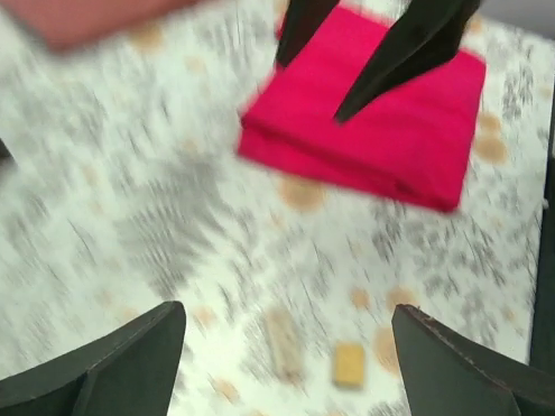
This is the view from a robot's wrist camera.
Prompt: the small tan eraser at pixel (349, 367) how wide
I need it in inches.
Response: 0.9 inches

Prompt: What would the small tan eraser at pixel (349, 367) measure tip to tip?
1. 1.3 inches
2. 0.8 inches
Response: 1

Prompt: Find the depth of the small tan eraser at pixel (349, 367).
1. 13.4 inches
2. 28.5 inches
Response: 1

